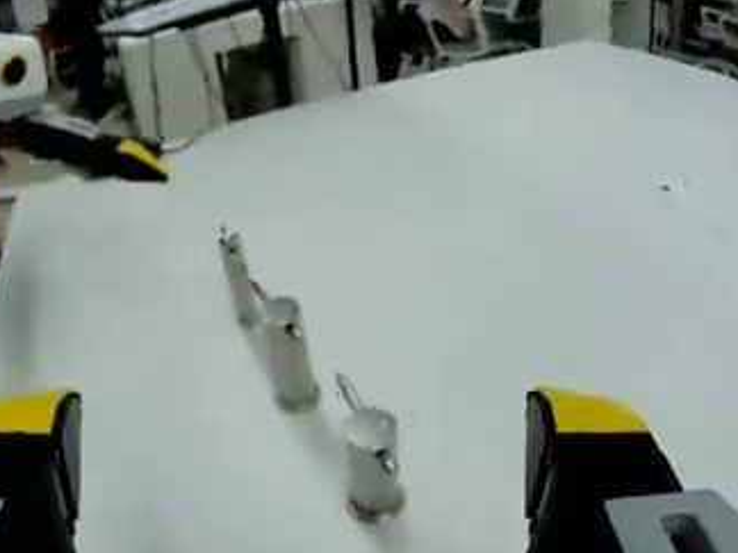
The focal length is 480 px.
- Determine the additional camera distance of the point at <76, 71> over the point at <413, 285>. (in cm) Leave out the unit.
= 271.8
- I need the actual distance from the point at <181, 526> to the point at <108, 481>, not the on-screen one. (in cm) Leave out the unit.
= 5.0
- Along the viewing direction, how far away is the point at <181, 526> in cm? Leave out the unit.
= 19.3
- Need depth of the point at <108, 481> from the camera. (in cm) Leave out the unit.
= 20.8
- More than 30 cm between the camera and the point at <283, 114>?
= Yes
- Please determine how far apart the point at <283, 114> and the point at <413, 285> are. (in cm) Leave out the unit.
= 41.7
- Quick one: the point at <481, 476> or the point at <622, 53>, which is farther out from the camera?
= point at <622, 53>
